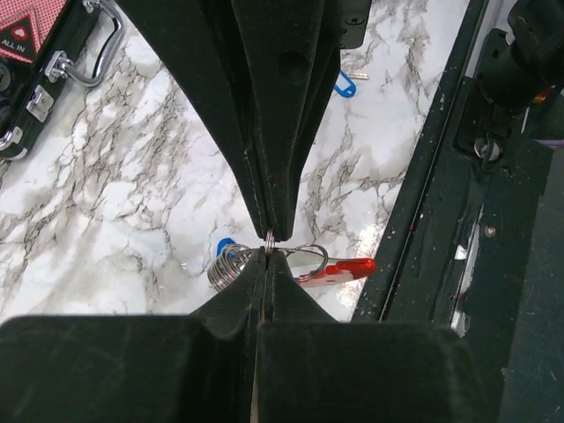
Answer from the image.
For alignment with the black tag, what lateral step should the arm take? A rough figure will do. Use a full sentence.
The lateral offset of the black tag from the gripper fingertips is 276 mm left.
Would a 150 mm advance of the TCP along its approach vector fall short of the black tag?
Yes
